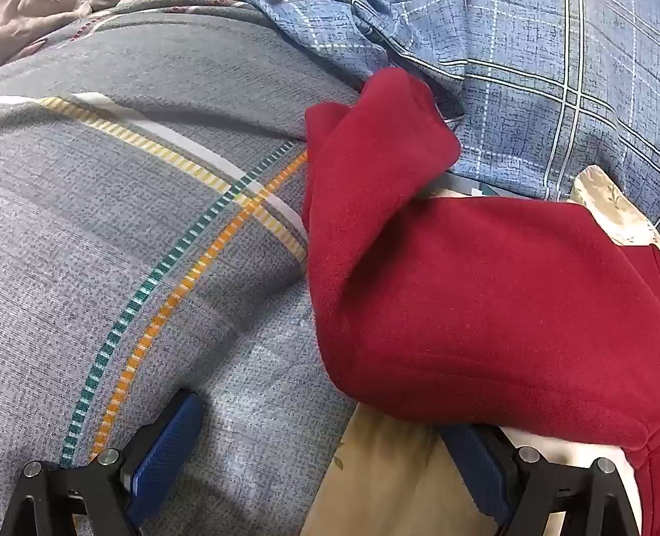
Camera-to-surface at (428, 418) range? I need it in centimeters. Tell me briefly.
The depth is 9.0 centimeters.
Determine the distance from the surface at (346, 462) to the grey plaid sheet @ (110, 263). I need it in centimeters. Tell me briefly.
10.4 centimeters
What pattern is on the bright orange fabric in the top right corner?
The fabric in the top right corner is blue rather than orange, and it has a plaid pattern.
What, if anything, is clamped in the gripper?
Nothing is clamped in the gripper, as its jaws are open.
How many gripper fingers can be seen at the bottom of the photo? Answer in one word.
Two
Compute the depth of the grey plaid sheet @ (110, 263) in camera coordinates. I need it in centimeters. Tell me briefly.
About 8.3 centimeters.
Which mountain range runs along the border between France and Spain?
The Pyrenees
